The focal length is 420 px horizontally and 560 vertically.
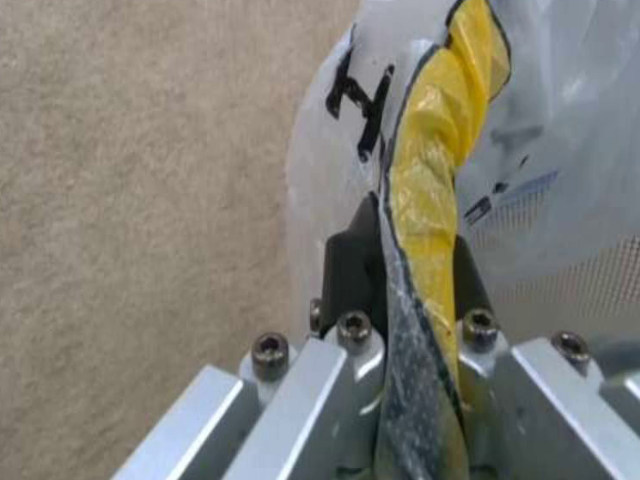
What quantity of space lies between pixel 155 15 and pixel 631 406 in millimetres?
489

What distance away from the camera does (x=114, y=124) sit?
1.329ft

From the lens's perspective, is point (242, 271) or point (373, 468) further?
point (242, 271)

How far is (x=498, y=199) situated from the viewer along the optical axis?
16.5 cm

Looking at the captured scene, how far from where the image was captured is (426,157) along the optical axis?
0.100 metres

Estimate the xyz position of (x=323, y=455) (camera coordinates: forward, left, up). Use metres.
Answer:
(0.081, -0.001, -0.031)

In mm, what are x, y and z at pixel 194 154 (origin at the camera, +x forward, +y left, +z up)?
(406, 119, 62)

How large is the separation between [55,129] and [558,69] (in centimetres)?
41.8

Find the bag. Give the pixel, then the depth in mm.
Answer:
[441,151], 102 mm

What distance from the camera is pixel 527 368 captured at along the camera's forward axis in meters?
0.080

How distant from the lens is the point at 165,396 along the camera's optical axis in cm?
33.5

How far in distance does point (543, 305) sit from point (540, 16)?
139 mm

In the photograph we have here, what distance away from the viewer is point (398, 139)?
0.101m

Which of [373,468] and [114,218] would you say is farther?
[114,218]

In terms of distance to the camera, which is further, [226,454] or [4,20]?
[4,20]

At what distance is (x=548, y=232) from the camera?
0.186 metres

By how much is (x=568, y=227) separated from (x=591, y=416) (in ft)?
0.454

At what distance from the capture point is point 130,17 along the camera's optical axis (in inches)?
17.61
